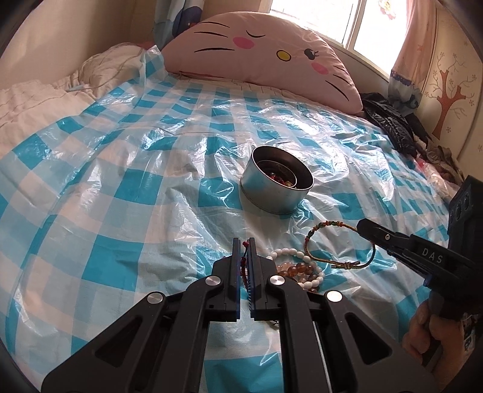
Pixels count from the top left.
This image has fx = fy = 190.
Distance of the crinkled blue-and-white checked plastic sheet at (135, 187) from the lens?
216 millimeters
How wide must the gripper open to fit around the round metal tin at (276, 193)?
89 millimeters
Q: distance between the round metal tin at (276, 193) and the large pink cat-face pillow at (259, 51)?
791 millimeters
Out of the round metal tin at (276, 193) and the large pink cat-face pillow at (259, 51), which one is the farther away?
The large pink cat-face pillow
